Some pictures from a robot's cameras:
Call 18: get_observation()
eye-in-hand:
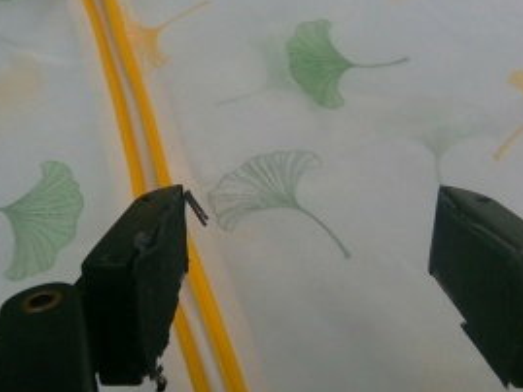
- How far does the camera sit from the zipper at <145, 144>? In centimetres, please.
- ~20.0 cm.
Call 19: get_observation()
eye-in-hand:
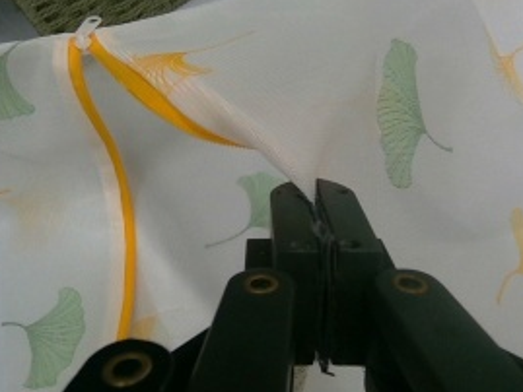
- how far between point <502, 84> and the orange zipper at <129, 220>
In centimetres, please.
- ~25.6 cm.
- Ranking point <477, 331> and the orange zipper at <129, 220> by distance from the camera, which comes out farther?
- The orange zipper at <129, 220>.
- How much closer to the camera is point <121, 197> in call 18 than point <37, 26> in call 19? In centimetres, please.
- 9.2 cm.
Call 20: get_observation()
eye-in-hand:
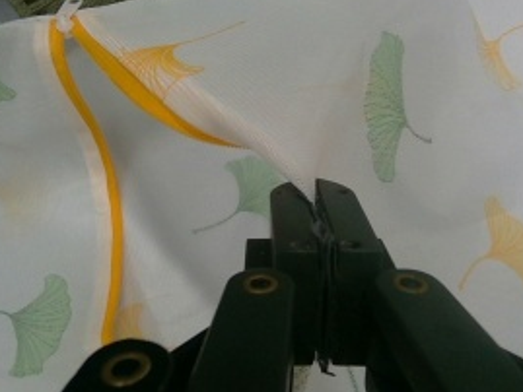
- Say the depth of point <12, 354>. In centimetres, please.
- ~23.5 cm.
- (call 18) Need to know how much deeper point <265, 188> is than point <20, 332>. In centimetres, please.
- ~12.5 cm.
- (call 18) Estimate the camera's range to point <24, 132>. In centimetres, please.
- ~20.7 cm.
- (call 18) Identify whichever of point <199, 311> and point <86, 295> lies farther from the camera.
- Point <199, 311>.
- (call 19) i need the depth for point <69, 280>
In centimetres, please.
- ~25.1 cm.
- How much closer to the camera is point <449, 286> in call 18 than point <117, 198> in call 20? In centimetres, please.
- 16.9 cm.
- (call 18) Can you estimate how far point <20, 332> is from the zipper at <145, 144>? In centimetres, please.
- ~14.7 cm.
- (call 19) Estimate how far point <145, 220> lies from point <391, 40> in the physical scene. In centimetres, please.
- ~19.5 cm.
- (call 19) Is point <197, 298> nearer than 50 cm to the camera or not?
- Yes.
